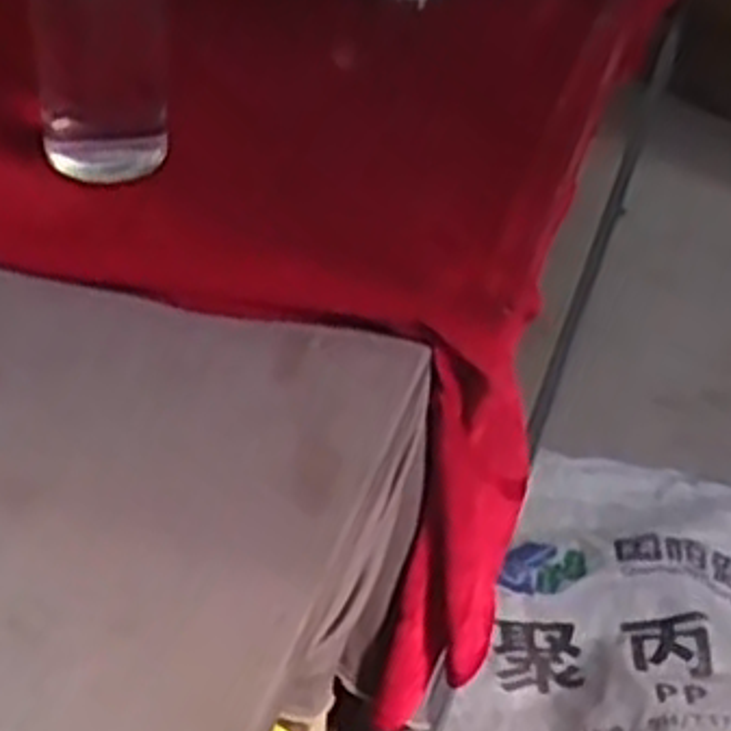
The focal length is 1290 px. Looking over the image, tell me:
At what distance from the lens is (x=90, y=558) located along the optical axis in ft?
1.732

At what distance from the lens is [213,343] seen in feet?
2.131

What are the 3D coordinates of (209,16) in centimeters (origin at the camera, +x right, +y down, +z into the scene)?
(-11.5, -25.3, 97.1)

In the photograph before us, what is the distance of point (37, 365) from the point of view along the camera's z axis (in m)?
0.631

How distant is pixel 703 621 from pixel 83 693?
98.9cm

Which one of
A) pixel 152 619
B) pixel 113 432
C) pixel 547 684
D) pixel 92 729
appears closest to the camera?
pixel 92 729

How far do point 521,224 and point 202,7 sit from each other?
14.20 inches

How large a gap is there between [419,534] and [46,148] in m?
0.313

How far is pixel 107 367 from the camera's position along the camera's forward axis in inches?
24.83

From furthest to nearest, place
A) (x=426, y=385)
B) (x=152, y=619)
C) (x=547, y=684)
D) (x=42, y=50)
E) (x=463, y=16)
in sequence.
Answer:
1. (x=547, y=684)
2. (x=463, y=16)
3. (x=42, y=50)
4. (x=426, y=385)
5. (x=152, y=619)

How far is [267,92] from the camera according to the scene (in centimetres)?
88.3

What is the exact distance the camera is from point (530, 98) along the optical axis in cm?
86.4

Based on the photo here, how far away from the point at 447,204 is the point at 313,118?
0.667 feet

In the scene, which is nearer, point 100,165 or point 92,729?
point 92,729

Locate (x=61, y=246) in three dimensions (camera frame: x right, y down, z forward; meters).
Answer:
(-0.166, -0.065, 0.708)

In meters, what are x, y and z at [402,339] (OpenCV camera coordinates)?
(0.018, -0.012, 0.652)

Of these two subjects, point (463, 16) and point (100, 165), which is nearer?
point (100, 165)

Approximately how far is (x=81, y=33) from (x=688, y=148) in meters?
2.114

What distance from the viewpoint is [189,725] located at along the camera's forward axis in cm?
46.0

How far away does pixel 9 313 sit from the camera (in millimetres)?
656

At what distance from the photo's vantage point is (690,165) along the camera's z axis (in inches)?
105.07

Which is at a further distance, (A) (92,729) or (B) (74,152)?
(B) (74,152)

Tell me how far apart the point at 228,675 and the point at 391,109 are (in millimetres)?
489
